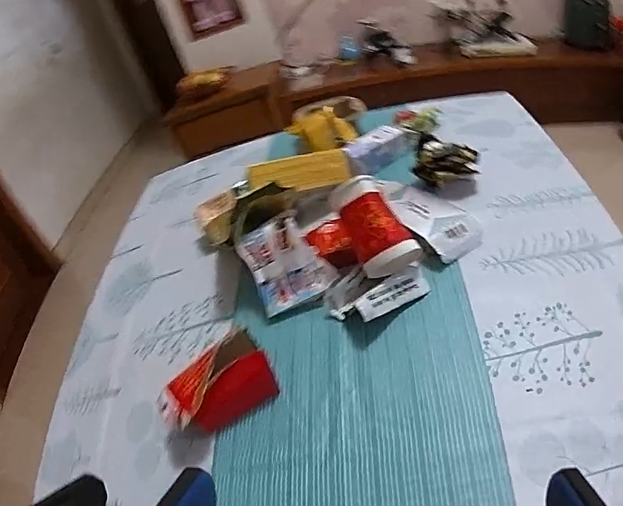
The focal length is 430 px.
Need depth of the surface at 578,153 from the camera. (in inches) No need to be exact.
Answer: 61 in
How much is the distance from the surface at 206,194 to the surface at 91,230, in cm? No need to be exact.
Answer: 205 cm
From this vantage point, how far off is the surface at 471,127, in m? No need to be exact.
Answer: 0.58 m
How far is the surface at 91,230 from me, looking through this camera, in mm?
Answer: 2337 mm
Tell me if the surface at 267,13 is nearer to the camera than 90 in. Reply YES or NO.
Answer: YES
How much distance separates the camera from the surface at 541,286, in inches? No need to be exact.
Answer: 13 in
